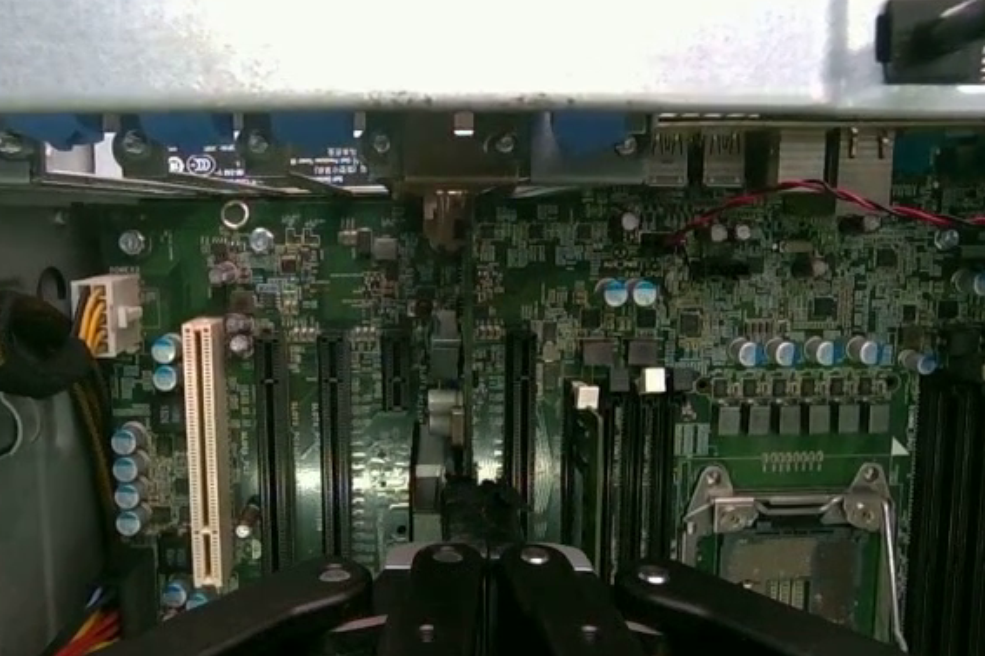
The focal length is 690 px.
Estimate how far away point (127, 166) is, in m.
0.113
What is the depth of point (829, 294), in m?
0.230
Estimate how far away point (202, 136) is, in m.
0.103
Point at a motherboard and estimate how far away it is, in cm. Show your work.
Position in the image: (688, 392)
Edge pixels: (112, 383), (915, 416)
Apparent size = √((915 − 112)² + (416 − 383)²) = 804 px
Actual size ≈ 27.3 cm
Depth = focal length × actual size / apparent size = 690 × 27.3 / 804 = 23.4 cm
